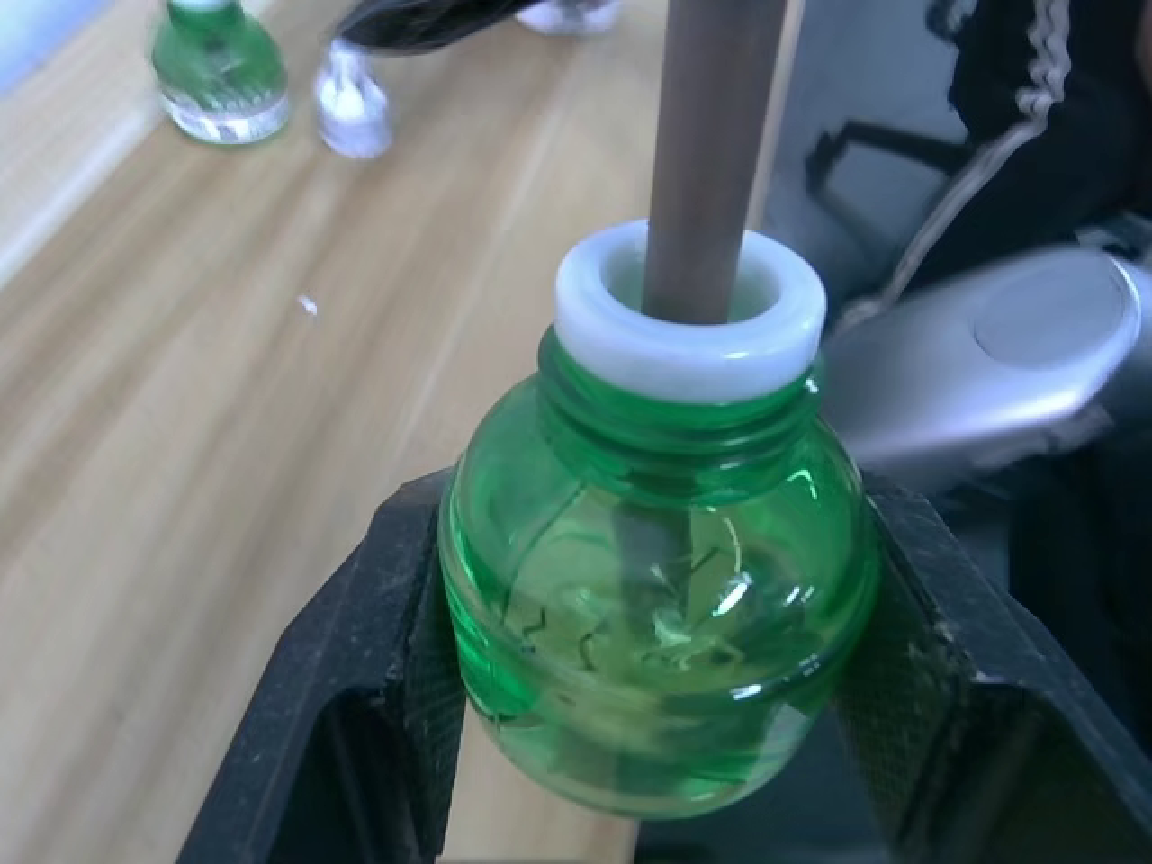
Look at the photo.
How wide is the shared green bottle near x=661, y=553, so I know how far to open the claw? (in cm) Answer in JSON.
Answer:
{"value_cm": 4.2}
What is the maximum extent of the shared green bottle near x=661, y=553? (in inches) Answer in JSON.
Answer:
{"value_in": 2.4}
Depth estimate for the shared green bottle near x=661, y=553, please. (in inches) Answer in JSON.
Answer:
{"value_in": 2.4}
